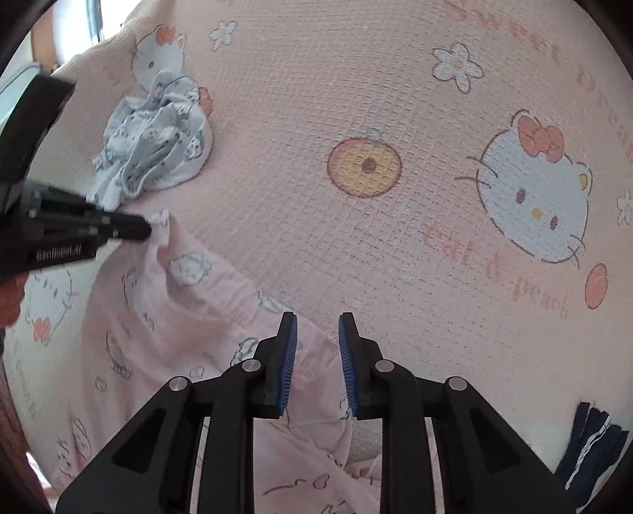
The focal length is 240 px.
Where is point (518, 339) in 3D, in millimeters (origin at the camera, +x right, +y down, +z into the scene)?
(201, 79, 169)

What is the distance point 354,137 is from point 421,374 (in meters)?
0.221

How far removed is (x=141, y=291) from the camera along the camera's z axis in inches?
5.37

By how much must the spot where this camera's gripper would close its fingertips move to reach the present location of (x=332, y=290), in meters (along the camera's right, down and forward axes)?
(0.013, -0.011, 0.073)

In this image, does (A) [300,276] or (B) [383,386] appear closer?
(B) [383,386]

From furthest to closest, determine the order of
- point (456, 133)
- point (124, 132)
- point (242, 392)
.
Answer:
1. point (124, 132)
2. point (456, 133)
3. point (242, 392)

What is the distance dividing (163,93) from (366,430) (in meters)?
0.507

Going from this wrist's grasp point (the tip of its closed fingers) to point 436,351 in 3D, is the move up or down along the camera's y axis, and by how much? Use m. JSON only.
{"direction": "down", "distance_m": 0.039}

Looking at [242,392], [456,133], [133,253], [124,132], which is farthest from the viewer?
[124,132]

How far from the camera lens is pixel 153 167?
248mm

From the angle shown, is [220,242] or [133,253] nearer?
[133,253]

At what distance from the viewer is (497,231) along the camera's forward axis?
0.193 m

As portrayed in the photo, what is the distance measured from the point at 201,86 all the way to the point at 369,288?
36.3 cm

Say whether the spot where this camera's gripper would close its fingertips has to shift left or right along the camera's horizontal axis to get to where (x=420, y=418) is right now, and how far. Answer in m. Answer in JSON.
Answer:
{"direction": "right", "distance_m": 0.027}

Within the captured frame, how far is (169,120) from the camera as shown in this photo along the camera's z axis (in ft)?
0.846

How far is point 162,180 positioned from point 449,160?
0.322 m

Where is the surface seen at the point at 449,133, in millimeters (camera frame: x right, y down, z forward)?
(128, -121, 184)

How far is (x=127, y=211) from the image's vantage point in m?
0.230

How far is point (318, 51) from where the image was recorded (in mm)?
193

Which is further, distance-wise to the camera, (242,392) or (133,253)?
(133,253)

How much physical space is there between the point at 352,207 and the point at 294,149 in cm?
9.2

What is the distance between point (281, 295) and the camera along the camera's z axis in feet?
0.655

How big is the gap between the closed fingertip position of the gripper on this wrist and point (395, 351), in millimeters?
84

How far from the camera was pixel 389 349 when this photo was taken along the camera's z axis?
17.6 centimetres

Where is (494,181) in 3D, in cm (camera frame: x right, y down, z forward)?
(17.6, -7.8, 18.3)

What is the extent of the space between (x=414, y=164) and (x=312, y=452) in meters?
0.249

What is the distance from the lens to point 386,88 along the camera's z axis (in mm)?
188
